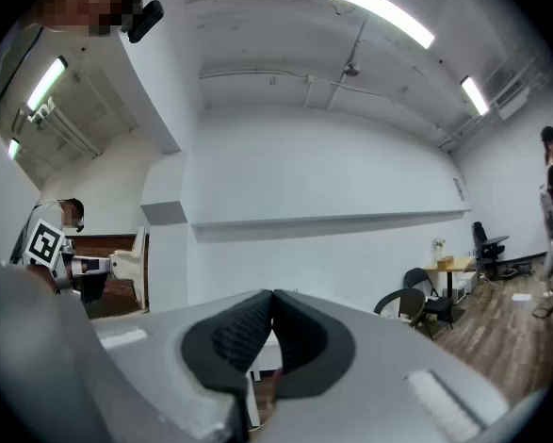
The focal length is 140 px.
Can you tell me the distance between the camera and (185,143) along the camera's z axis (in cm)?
114.8

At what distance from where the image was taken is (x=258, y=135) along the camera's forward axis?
1.434 m

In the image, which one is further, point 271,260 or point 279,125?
point 279,125

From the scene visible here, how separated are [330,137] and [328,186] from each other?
73.2cm

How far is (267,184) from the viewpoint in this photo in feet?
4.176

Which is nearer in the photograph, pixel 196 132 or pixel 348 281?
pixel 348 281

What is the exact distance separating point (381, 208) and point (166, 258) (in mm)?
2122

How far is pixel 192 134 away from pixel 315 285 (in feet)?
6.628

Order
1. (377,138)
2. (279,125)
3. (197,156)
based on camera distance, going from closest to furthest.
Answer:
(197,156) → (279,125) → (377,138)

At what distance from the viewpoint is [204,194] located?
3.913ft

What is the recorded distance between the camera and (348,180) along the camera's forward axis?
137.8 centimetres

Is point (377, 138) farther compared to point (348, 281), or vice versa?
point (377, 138)

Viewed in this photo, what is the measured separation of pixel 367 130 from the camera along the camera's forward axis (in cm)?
168.9

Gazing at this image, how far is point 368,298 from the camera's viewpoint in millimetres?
1240

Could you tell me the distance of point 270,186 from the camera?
127.1cm

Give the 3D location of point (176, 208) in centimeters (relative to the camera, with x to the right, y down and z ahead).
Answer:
(-80.4, -10.1, 100.1)

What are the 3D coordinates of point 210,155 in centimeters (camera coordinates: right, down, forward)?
(-68.2, -68.9, 131.1)

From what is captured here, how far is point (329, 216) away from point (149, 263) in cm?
166.2

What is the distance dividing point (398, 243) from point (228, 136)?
238.3cm

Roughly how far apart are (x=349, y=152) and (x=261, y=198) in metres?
1.212

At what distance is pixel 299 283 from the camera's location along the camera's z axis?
1.229m

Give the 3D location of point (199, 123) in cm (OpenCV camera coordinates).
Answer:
(-95.3, -121.8, 141.2)

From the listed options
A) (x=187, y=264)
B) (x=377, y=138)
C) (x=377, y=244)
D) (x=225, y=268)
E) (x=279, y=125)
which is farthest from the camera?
(x=377, y=138)
